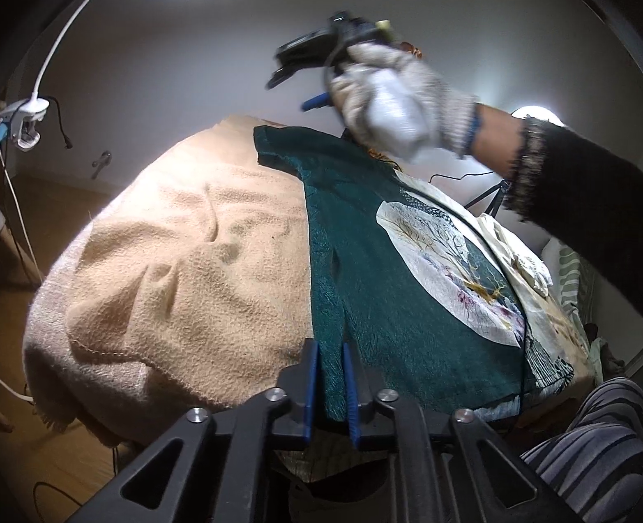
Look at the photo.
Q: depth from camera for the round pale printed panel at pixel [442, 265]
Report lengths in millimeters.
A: 259 millimeters.
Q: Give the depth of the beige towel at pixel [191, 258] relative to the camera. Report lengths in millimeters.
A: 120 millimeters.
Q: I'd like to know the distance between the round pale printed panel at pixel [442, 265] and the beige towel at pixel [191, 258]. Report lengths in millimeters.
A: 248 millimeters.
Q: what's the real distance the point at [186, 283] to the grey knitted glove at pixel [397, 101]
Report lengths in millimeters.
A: 200 millimeters.
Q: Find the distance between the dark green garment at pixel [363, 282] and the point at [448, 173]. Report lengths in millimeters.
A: 663 millimeters.
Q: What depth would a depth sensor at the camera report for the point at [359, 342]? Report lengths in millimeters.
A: 132 millimeters.
